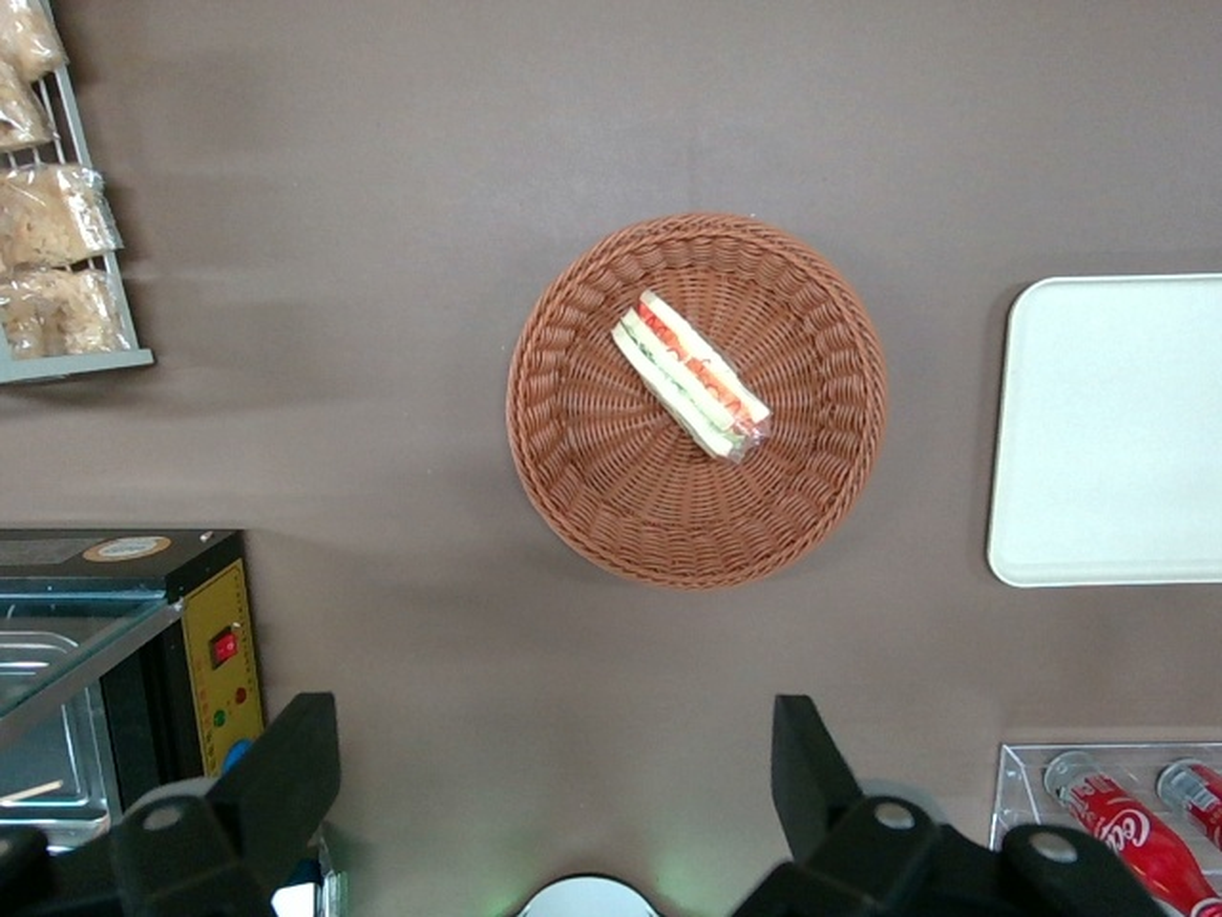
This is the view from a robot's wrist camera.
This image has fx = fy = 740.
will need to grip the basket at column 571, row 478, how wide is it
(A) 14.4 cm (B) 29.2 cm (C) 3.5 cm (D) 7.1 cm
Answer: B
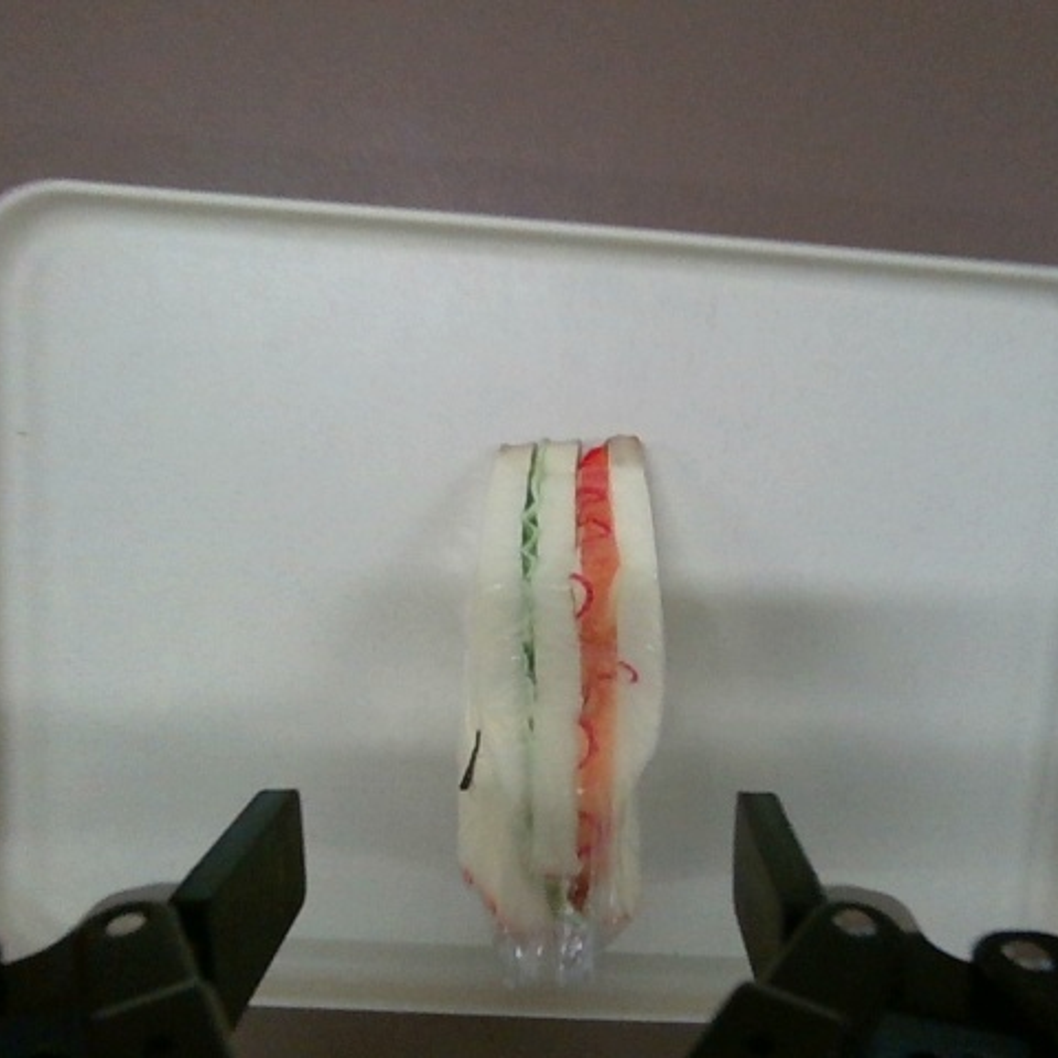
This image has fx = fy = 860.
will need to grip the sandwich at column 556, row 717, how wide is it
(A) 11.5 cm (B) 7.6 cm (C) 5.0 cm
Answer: C
